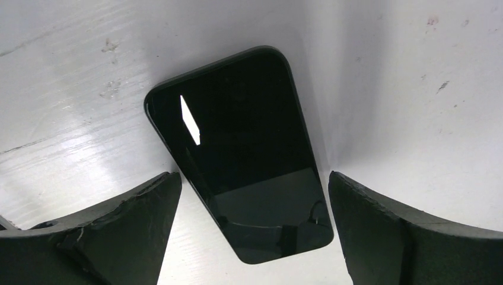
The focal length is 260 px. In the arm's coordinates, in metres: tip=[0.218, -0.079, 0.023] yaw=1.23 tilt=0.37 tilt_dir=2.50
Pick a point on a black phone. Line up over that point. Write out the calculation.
Black phone: pixel (243, 154)
Spot straight below the gripper: (252, 176)
Error right in the picture: about -0.005 m
Error up in the picture: about 0.016 m
Picture right, in the arm's axes = (cos(yaw), sin(yaw)) = (cos(1.23), sin(1.23)) = (0.334, 0.942)
Picture up, in the arm's axes = (-sin(yaw), cos(yaw)) = (-0.942, 0.334)
Move = error right * picture right + error up * picture up = -0.005 * (0.334, 0.942) + 0.016 * (-0.942, 0.334) = (-0.017, 0.001) m
New position = tip + move = (0.218, -0.079) + (-0.017, 0.001) = (0.201, -0.078) m
Distance to move = sqrt((-0.017)^2 + 0.001^2) = 0.017 m
Lined up already (within 0.02 m)? 0.017 < 0.02, so yes
